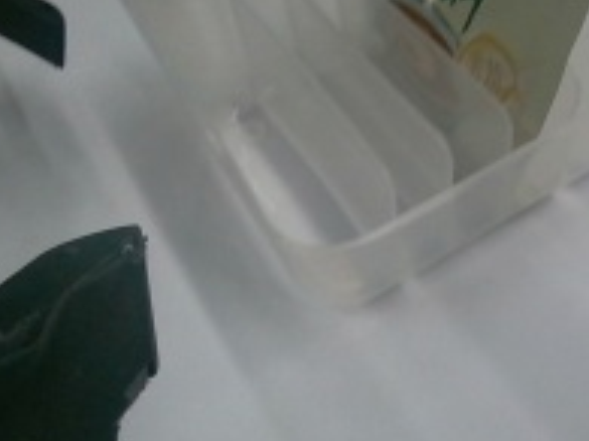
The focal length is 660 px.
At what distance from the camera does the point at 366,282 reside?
0.746 ft

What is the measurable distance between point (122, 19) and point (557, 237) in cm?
27.0

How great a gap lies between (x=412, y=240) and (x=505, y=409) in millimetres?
65

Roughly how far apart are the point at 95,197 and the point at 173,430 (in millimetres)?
118

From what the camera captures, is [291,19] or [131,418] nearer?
[131,418]

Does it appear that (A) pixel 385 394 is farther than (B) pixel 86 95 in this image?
No

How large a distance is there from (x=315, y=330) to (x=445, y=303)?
0.160ft

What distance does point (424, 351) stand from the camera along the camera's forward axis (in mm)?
230

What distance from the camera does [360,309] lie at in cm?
24.6

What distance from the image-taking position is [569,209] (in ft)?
0.830

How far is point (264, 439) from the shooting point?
225mm

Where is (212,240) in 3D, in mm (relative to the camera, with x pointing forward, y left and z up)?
(280, 32, -8)

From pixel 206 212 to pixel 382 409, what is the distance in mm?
115

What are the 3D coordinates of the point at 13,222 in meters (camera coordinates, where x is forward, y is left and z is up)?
(0.306, 0.118, 0.000)

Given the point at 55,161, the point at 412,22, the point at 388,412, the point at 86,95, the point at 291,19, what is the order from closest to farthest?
1. the point at 388,412
2. the point at 412,22
3. the point at 291,19
4. the point at 55,161
5. the point at 86,95

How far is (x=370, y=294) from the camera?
9.31 inches

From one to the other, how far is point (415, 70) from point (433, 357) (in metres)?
0.113

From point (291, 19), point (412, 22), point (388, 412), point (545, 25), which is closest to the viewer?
point (545, 25)

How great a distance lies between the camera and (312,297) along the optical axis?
253mm

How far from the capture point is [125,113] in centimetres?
33.7

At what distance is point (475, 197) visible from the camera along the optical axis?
216mm

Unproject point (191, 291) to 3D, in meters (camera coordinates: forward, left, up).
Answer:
(0.266, 0.038, -0.027)

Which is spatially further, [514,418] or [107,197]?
[107,197]
